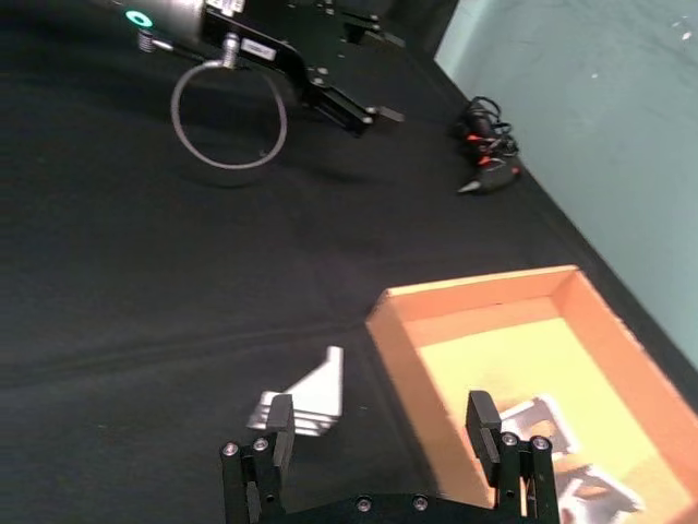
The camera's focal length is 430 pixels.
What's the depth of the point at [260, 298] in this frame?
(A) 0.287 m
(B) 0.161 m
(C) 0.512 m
A
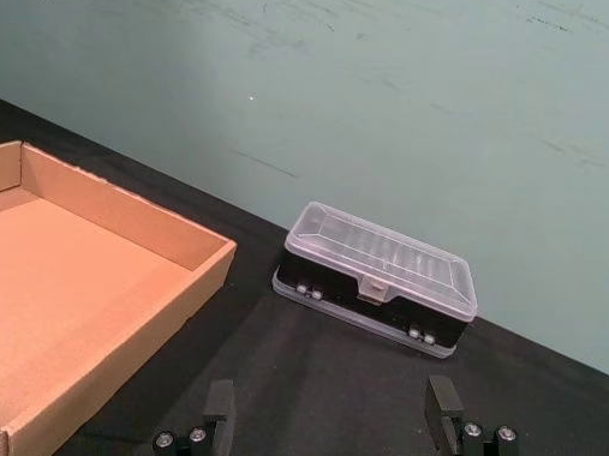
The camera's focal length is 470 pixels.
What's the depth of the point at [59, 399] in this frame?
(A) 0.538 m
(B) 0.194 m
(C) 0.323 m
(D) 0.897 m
B
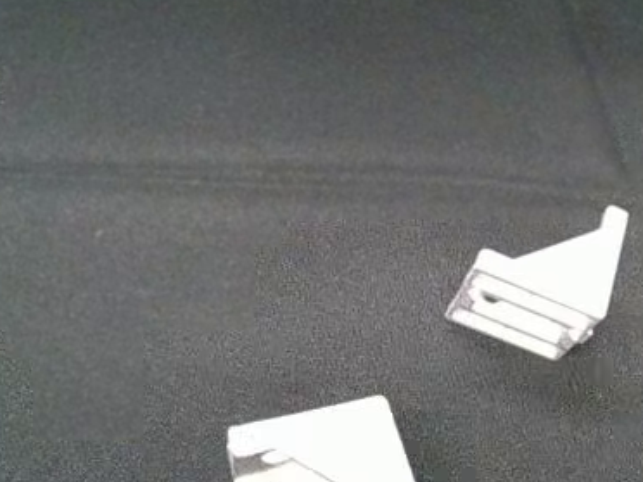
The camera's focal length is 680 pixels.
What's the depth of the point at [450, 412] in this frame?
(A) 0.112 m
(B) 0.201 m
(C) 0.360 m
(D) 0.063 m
B
